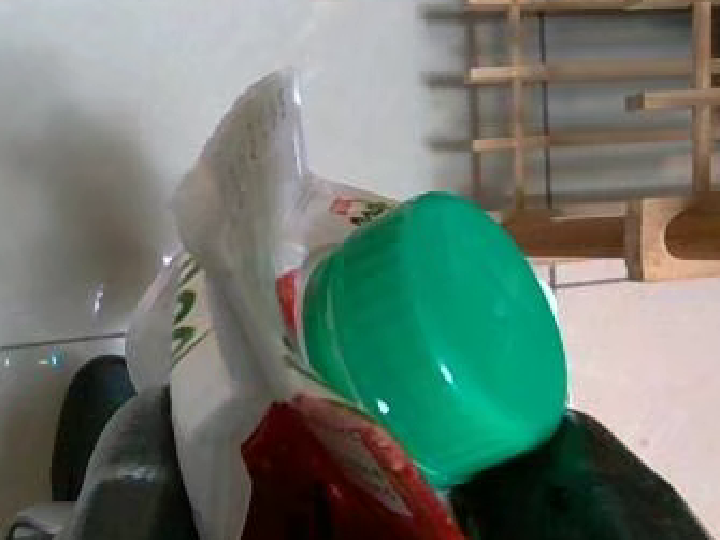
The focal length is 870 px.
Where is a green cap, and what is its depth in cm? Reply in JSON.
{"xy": [430, 321], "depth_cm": 7.1}
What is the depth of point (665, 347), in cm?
67.6
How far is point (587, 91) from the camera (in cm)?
64.0
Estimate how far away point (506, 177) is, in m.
0.645
